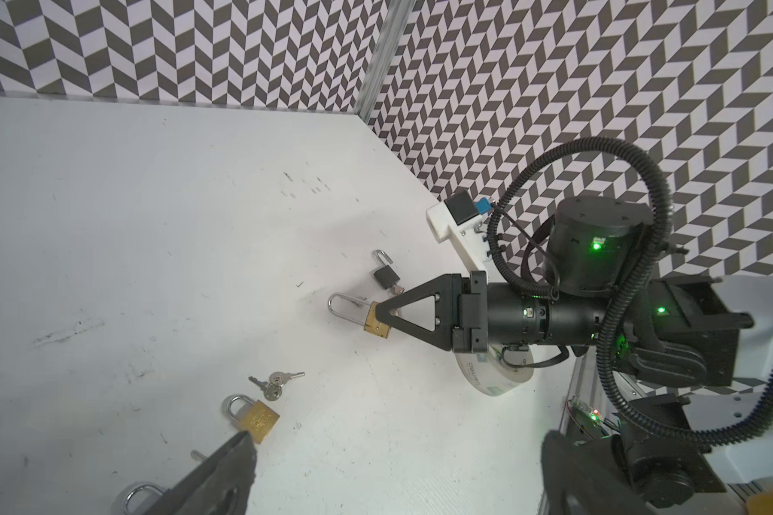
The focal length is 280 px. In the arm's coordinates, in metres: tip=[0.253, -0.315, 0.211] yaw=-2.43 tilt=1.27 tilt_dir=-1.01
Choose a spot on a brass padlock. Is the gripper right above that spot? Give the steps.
Brass padlock: at (259, 421)
Where the gripper would land: below the picture
Gap right in the picture: about -0.035 m
Gap up in the picture: about 0.062 m
Picture right, in the arm's axes = (cos(yaw), sin(yaw)) = (cos(-2.43), sin(-2.43)) = (-0.757, -0.653)
Picture up, in the arm's axes = (-sin(yaw), cos(yaw)) = (0.653, -0.757)
Move = gap right * picture right + gap up * picture up = -0.035 * (-0.757, -0.653) + 0.062 * (0.653, -0.757) = (0.067, -0.024) m
Target = tip + move = (0.253, -0.315) + (0.067, -0.024) = (0.320, -0.339) m
Length of the move = sqrt(0.067^2 + (-0.024)^2) = 0.071 m
Lined up (within 0.02 m)? 0.071 >= 0.02, so no
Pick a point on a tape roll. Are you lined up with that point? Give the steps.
Tape roll: at (488, 374)
Where the gripper would land: below the picture
Gap right in the picture: about 0.217 m
Gap up in the picture: about 0.149 m
Picture right, in the arm's axes = (cos(yaw), sin(yaw)) = (cos(-2.43), sin(-2.43)) = (-0.757, -0.653)
Picture up, in the arm's axes = (-sin(yaw), cos(yaw)) = (0.653, -0.757)
Move = gap right * picture right + gap up * picture up = 0.217 * (-0.757, -0.653) + 0.149 * (0.653, -0.757) = (-0.067, -0.254) m
Target = tip + move = (0.253, -0.315) + (-0.067, -0.254) = (0.186, -0.569) m
Length of the move = sqrt((-0.067)^2 + (-0.254)^2) = 0.263 m
Lined up (within 0.02 m)? 0.263 >= 0.02, so no
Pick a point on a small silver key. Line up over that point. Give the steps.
Small silver key: at (279, 378)
Where the gripper would land: below the picture
Gap right in the picture: about -0.027 m
Gap up in the picture: about 0.101 m
Picture right, in the arm's axes = (cos(yaw), sin(yaw)) = (cos(-2.43), sin(-2.43)) = (-0.757, -0.653)
Picture up, in the arm's axes = (-sin(yaw), cos(yaw)) = (0.653, -0.757)
Move = gap right * picture right + gap up * picture up = -0.027 * (-0.757, -0.653) + 0.101 * (0.653, -0.757) = (0.086, -0.059) m
Target = tip + move = (0.253, -0.315) + (0.086, -0.059) = (0.339, -0.374) m
Length of the move = sqrt(0.086^2 + (-0.059)^2) = 0.104 m
Lined up before moving (within 0.02 m)? 0.104 >= 0.02, so no
